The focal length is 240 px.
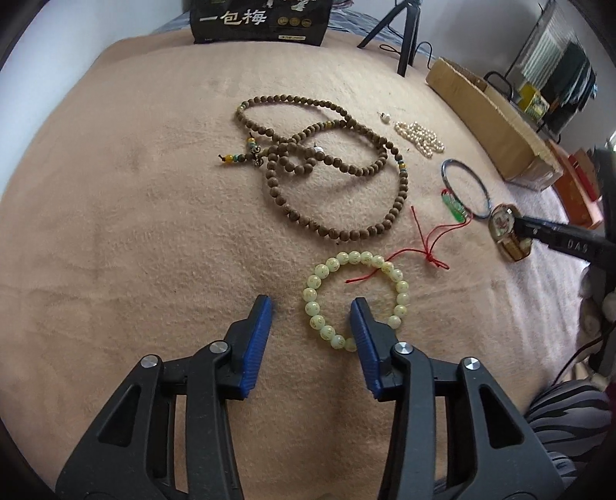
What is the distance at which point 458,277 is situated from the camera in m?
0.14

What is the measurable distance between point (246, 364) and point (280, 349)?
0.132 feet

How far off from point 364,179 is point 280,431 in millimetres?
167

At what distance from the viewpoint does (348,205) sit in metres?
0.15

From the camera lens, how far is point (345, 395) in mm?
102

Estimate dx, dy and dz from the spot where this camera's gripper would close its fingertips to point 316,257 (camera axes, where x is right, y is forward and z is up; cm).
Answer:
(0.5, 0.2, 2.7)

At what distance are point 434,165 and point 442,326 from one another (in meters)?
0.15

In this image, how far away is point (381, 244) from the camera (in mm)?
144

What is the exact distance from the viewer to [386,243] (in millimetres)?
145

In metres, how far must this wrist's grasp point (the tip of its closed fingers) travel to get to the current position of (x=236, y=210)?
0.07

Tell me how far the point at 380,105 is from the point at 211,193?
20.7 cm

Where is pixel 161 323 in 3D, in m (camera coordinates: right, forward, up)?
(-0.076, 0.100, -0.041)

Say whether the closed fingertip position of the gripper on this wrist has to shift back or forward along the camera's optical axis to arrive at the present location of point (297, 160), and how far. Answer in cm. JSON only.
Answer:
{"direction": "forward", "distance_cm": 2.9}

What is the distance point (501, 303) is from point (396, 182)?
5.37 inches

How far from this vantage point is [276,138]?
0.16 metres

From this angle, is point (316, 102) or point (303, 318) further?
point (316, 102)

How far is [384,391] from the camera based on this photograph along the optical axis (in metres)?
0.06

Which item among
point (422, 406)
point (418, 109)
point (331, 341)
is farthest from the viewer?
point (418, 109)

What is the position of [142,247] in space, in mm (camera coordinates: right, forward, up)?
(-97, 113, -3)

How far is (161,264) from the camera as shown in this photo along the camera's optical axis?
4.43 inches

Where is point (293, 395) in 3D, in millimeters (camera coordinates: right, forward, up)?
(-7, 98, -75)

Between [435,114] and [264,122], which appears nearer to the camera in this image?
[264,122]

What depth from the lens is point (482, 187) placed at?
202 millimetres

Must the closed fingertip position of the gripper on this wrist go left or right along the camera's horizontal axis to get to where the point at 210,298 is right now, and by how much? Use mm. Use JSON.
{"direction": "left", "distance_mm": 50}

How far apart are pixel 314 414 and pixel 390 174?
0.563 feet

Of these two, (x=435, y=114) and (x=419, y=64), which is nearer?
(x=435, y=114)

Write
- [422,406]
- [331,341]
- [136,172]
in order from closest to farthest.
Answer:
[422,406]
[331,341]
[136,172]
